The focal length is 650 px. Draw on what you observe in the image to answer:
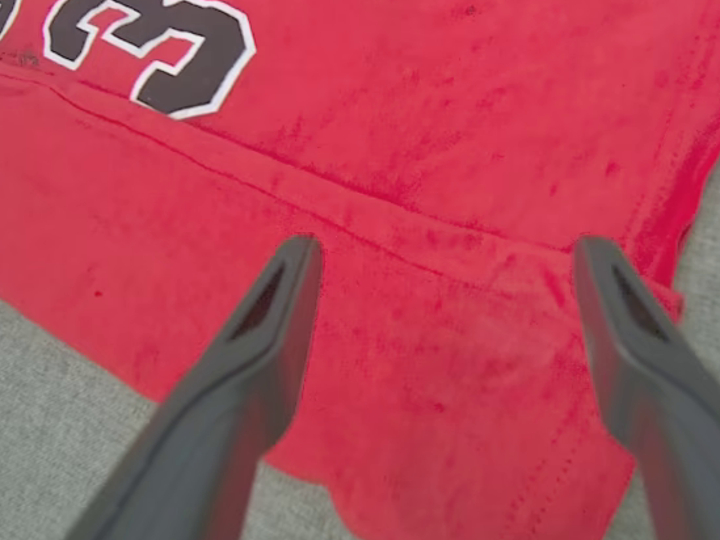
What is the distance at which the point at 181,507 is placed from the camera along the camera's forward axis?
0.068 meters

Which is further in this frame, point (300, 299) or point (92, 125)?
point (92, 125)

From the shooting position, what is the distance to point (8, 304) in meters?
0.208

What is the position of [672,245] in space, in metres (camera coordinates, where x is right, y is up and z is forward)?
(0.075, 0.006, 0.147)

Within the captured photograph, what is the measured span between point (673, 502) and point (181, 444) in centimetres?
5.3

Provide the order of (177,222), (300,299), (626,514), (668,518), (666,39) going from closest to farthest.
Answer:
1. (668,518)
2. (300,299)
3. (626,514)
4. (666,39)
5. (177,222)

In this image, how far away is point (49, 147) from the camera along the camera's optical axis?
0.215 meters

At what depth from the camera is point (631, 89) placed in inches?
6.40

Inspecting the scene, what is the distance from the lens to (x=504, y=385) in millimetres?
153

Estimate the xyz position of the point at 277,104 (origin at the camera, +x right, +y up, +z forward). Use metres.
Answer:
(-0.025, 0.051, 0.195)

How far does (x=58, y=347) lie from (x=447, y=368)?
116 mm

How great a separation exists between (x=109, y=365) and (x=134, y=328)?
0.012 metres

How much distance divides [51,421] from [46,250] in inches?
1.99

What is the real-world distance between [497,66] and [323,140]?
0.055 m

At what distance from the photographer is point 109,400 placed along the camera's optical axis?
190 mm

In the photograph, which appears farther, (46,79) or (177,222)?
(46,79)

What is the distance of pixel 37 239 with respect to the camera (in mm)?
208

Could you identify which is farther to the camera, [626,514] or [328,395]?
[328,395]

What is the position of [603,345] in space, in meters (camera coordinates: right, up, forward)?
(0.033, -0.010, 0.086)

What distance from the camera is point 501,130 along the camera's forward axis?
6.73 inches

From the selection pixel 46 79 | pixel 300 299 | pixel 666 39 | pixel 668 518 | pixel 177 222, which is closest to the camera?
pixel 668 518

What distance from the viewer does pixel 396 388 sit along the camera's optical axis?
160 millimetres

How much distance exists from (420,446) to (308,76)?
0.369 ft
